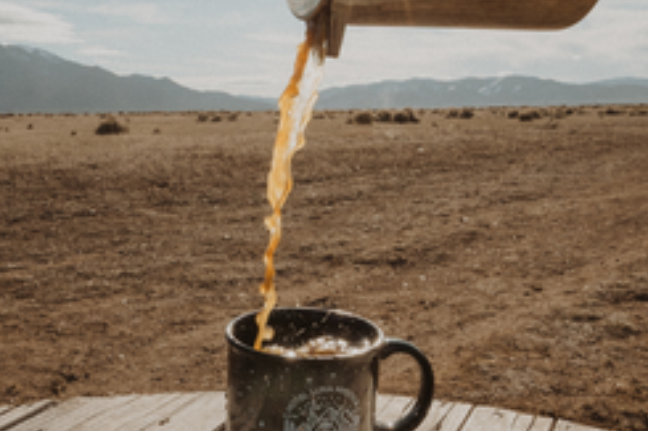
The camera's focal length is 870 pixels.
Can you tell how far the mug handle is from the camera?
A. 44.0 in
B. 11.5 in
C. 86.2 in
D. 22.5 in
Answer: D
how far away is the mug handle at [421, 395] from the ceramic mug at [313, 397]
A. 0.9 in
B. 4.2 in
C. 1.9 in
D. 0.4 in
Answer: B
